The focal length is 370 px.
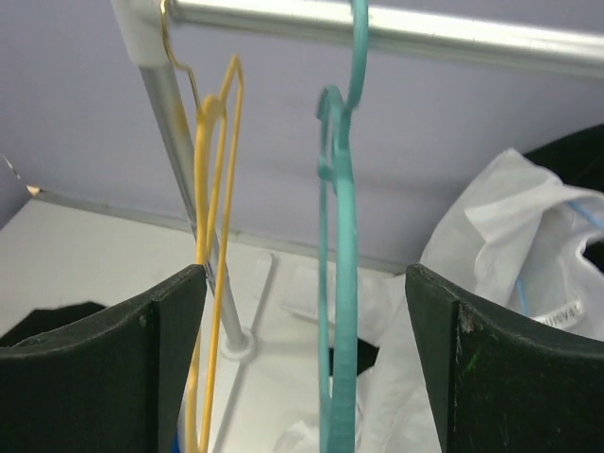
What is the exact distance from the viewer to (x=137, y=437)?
8.9 cm

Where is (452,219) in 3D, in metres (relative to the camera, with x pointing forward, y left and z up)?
(0.385, -0.150, 0.013)

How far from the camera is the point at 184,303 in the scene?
0.402ft

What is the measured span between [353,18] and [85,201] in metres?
0.855

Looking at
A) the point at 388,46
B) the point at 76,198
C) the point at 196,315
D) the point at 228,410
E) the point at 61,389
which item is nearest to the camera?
the point at 61,389

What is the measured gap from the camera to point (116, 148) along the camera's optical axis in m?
0.690

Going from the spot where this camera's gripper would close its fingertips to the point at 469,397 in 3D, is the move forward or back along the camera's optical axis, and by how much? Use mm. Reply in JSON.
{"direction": "back", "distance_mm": 58}

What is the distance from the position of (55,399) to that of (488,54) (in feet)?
0.672

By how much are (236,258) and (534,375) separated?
0.702 m

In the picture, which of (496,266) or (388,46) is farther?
(496,266)

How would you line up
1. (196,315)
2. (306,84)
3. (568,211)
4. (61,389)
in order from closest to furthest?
1. (61,389)
2. (196,315)
3. (568,211)
4. (306,84)

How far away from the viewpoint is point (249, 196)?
705 mm

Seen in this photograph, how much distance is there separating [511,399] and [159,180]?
75.4 cm

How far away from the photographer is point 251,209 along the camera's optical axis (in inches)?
28.82

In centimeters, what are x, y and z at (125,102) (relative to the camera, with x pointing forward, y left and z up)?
(59.9, 29.9, 21.1)

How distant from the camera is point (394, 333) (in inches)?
17.12

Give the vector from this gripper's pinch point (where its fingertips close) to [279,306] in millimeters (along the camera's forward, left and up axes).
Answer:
(525, 51, -120)

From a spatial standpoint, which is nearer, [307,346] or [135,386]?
[135,386]

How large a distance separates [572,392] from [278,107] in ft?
1.737

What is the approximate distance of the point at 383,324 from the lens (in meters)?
0.626

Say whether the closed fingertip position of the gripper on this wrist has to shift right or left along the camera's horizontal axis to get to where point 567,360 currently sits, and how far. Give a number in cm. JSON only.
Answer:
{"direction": "right", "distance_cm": 4.2}

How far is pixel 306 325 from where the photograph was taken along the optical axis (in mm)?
653

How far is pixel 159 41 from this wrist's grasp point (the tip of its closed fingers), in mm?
151

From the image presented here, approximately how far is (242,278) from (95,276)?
28.4 cm

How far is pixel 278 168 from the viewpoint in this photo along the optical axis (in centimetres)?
63.1

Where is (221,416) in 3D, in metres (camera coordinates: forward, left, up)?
(0.551, 0.130, -0.277)

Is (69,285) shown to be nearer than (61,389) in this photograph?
No
